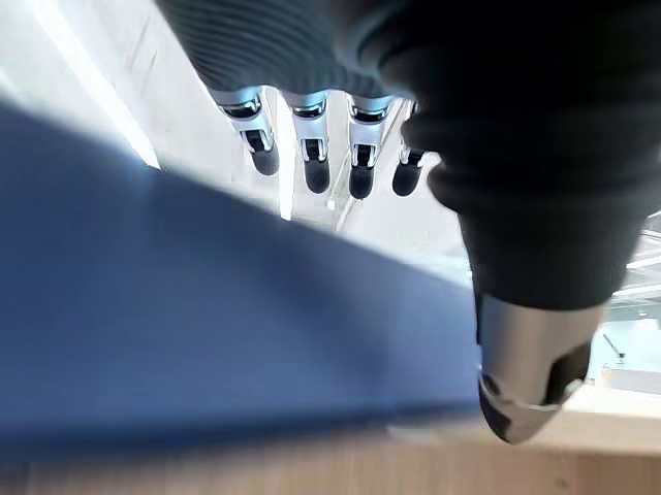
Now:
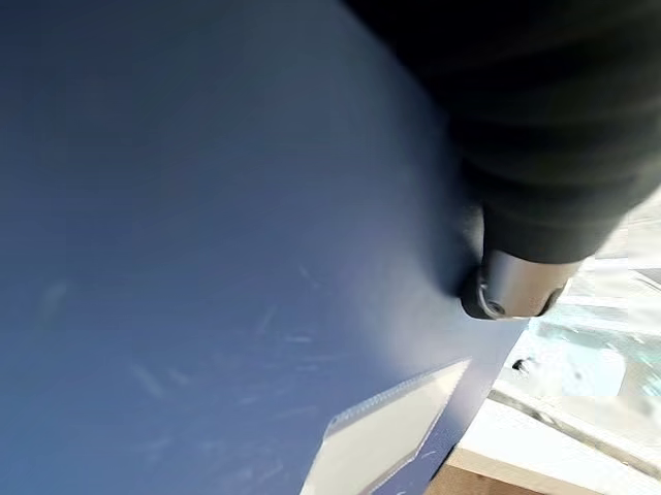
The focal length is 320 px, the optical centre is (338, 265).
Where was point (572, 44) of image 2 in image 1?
moved
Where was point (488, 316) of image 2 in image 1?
on the gripper
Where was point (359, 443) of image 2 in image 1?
out of view
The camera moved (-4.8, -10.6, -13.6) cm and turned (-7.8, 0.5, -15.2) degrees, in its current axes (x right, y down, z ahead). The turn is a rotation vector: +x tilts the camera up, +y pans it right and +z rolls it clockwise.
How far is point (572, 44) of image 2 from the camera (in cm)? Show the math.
In image 1: it moved, so can't triangulate
Depth ≈ 4.4 cm
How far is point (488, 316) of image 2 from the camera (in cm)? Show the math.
In image 1: it moves with the camera, so can't triangulate
Depth ≈ 9.2 cm
